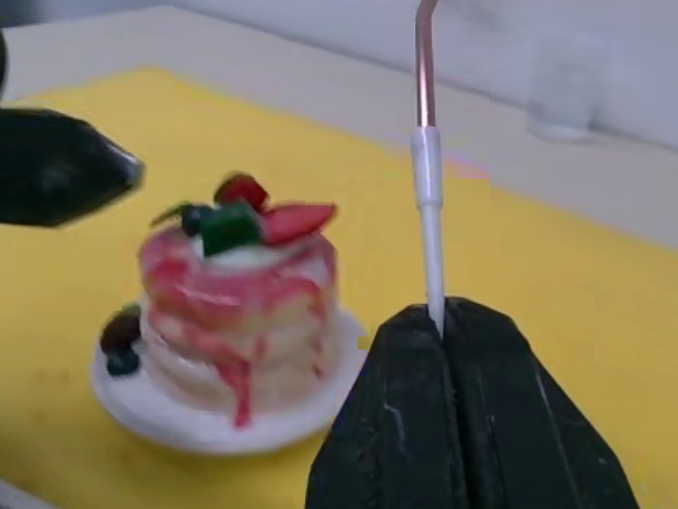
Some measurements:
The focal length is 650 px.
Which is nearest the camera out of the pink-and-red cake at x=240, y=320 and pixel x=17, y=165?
Pixel x=17, y=165.

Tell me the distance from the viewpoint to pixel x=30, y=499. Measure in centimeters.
22.9 centimeters.

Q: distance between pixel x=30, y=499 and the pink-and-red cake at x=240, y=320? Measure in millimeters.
93 millimeters.

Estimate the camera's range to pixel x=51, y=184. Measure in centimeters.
15.8 centimeters.

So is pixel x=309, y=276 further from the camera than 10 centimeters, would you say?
Yes.

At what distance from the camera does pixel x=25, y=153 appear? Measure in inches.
6.3 inches.

